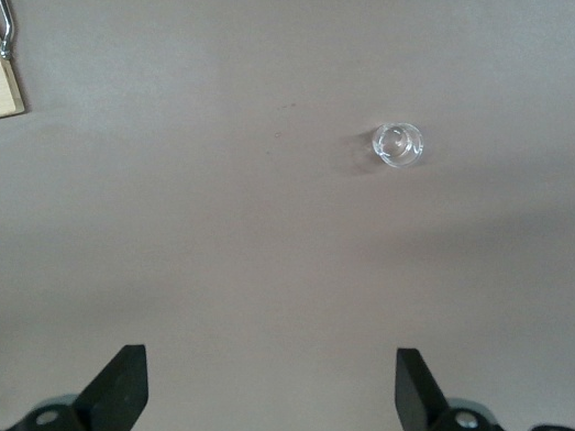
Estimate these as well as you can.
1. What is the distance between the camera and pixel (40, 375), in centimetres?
around 60.8 cm
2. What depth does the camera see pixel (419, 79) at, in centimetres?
around 48.9 cm
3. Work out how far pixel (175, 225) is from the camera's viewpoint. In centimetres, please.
around 54.6 cm
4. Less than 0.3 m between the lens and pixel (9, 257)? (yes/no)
no
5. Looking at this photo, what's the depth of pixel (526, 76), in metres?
around 0.483 m
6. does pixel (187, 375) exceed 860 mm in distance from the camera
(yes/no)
no
